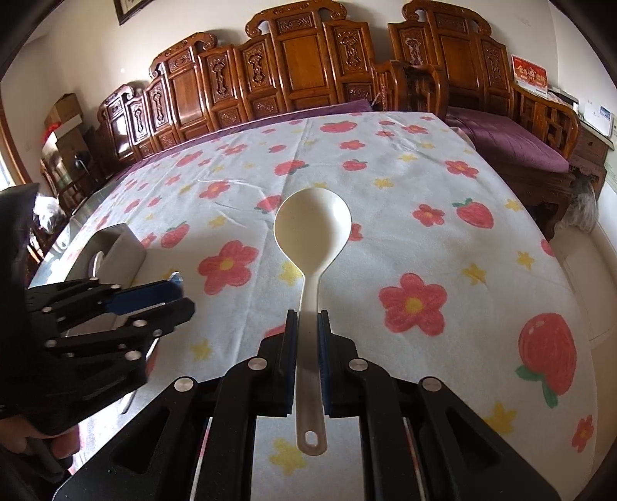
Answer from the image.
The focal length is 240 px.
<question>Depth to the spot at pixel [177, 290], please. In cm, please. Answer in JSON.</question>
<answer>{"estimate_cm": 17.5}</answer>
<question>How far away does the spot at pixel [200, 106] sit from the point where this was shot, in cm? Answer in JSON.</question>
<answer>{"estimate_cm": 106.0}</answer>
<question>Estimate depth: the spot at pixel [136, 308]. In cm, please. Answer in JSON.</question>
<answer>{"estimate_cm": 14.3}</answer>
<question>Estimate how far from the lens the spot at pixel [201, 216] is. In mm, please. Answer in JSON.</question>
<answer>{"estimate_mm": 307}</answer>
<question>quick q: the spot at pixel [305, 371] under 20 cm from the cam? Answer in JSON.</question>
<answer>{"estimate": true}</answer>
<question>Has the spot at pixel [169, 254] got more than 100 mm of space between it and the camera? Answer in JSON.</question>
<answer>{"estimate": true}</answer>
